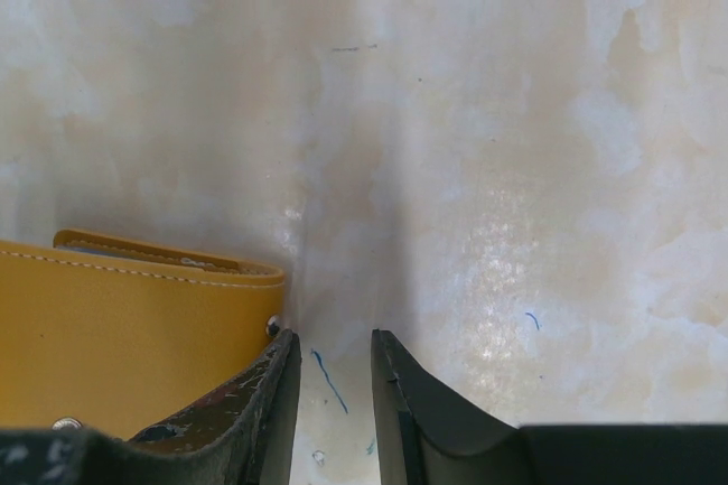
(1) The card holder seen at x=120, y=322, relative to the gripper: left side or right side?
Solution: left
